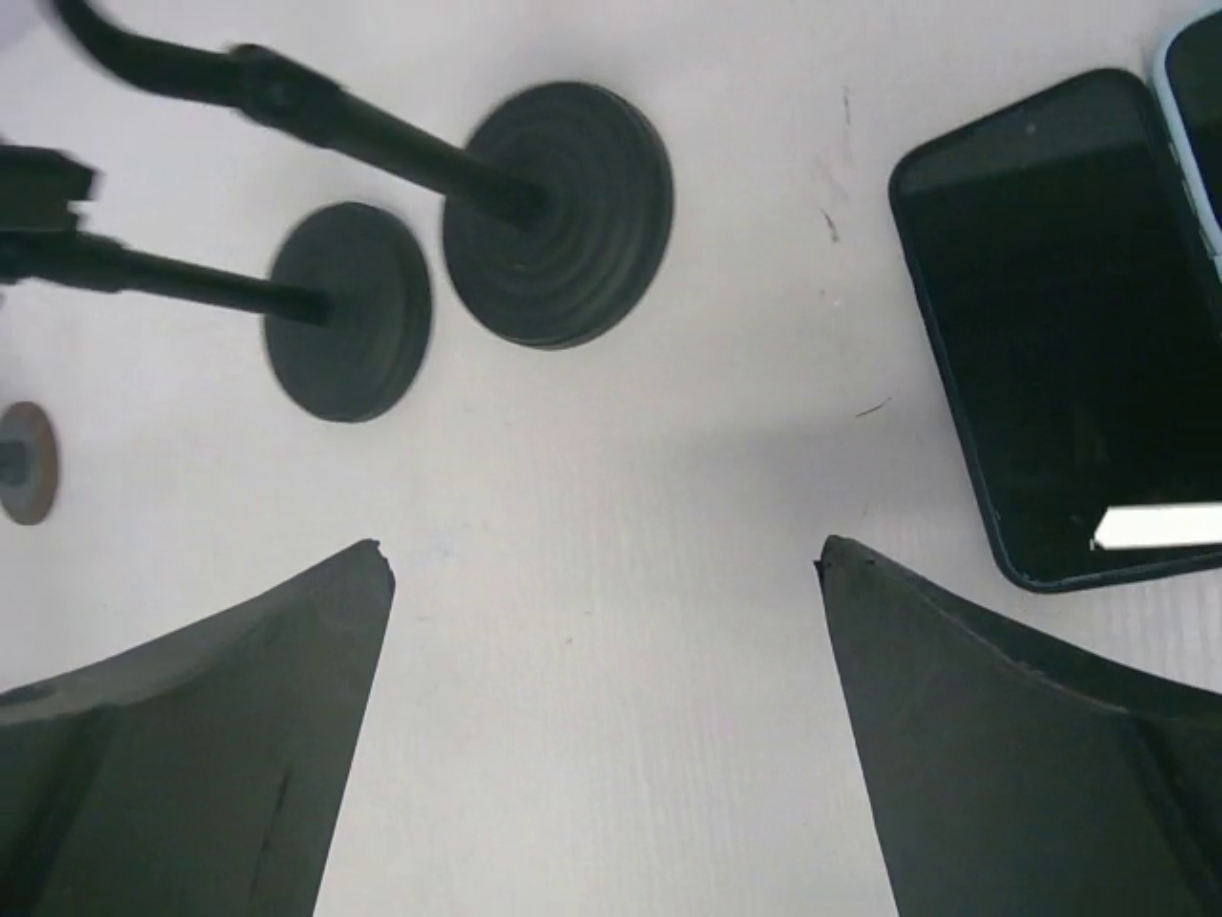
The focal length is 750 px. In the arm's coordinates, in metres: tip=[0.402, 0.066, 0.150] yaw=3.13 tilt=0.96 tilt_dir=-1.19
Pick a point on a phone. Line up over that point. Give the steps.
Phone: pixel (1062, 272)
Spot straight below the gripper: (800, 505)
Error right in the image: about 0.083 m
Error up in the image: about 0.074 m
Image right, in the arm's axes = (cos(yaw), sin(yaw)) = (cos(3.13), sin(3.13)) = (-1.000, 0.012)
Image up, in the arm's axes = (-sin(yaw), cos(yaw)) = (-0.012, -1.000)
Move = error right * image right + error up * image up = 0.083 * (-1.000, 0.012) + 0.074 * (-0.012, -1.000) = (-0.084, -0.073) m
Goal = tip + move = (0.402, 0.066) + (-0.084, -0.073) = (0.318, -0.007) m
Distance to move = sqrt((-0.084)^2 + (-0.073)^2) = 0.111 m
Already lined up (within 0.02 m)? 0.111 >= 0.02, so no
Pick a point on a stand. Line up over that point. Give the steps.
Stand: pixel (558, 190)
Spot straight below the gripper: (800, 505)
Error right in the image: about -0.094 m
Error up in the image: about 0.127 m
Image right, in the arm's axes = (cos(yaw), sin(yaw)) = (cos(3.13), sin(3.13)) = (-1.000, 0.012)
Image up, in the arm's axes = (-sin(yaw), cos(yaw)) = (-0.012, -1.000)
Move = error right * image right + error up * image up = -0.094 * (-1.000, 0.012) + 0.127 * (-0.012, -1.000) = (0.092, -0.128) m
Goal = tip + move = (0.402, 0.066) + (0.092, -0.128) = (0.494, -0.062) m
Distance to move = sqrt(0.092^2 + (-0.128)^2) = 0.158 m
Already lined up (within 0.02 m)? 0.158 >= 0.02, so no
